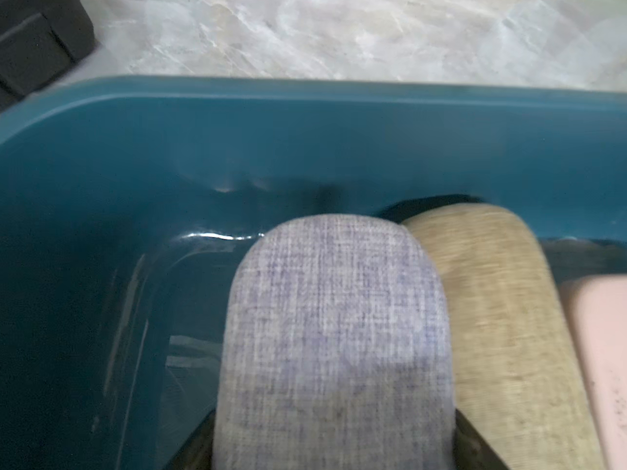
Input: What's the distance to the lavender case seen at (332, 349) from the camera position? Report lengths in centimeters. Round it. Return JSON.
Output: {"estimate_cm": 8}
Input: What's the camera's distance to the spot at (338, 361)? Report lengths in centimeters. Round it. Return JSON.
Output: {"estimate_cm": 8}
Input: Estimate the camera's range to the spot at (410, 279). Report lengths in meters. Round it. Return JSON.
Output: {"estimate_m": 0.08}
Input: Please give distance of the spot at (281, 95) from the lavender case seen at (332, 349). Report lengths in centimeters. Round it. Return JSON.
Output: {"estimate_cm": 7}
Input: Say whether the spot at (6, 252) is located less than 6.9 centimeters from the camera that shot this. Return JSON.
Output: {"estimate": false}
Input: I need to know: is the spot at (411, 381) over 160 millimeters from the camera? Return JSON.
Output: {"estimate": false}
